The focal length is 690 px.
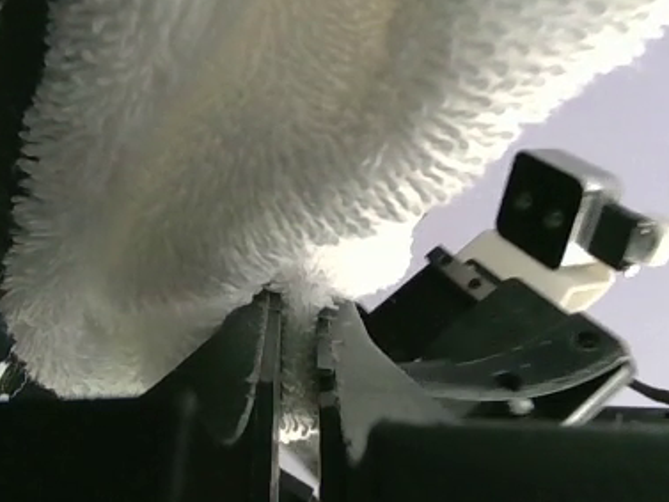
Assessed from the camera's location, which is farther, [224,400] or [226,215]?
[226,215]

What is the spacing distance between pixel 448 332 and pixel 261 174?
0.167 metres

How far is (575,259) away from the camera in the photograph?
291 mm

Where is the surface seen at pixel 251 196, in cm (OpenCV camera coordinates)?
(-1.4, -0.9, 11.7)

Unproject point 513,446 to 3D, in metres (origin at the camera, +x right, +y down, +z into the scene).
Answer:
(0.009, 0.009, 0.035)

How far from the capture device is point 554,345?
237 mm

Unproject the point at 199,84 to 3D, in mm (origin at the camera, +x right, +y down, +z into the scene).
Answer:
(-22, -27, 111)

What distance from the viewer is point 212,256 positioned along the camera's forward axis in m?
0.123

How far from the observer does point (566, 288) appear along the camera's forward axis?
0.286 meters

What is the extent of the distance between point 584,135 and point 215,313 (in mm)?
759

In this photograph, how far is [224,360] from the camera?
0.312ft

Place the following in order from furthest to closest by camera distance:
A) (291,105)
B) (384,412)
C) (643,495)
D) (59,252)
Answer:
(59,252) → (291,105) → (384,412) → (643,495)

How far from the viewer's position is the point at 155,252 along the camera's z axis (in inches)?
4.99

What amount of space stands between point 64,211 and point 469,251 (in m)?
0.221

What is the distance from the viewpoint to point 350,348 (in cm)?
10.2

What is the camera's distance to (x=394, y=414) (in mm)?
79

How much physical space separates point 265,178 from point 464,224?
29.52 inches

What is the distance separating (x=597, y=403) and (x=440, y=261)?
0.098m

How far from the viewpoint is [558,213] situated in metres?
0.292

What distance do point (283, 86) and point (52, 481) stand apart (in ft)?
0.279

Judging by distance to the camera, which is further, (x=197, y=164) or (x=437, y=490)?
(x=197, y=164)

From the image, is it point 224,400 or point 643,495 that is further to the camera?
point 224,400

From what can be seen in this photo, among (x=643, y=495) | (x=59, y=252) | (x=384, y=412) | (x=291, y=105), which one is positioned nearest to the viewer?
(x=643, y=495)
